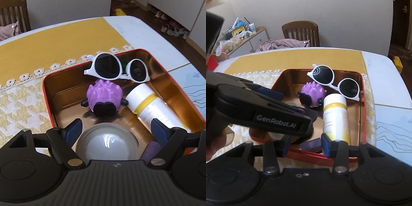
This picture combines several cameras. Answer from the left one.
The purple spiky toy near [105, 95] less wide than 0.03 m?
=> Nope.
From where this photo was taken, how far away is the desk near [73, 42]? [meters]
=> About 0.327 m.
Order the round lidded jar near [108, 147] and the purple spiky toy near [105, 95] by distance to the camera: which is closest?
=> The round lidded jar.
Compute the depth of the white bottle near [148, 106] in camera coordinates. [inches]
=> About 7.5 in.
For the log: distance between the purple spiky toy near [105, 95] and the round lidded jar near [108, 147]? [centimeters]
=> About 7.7 cm.
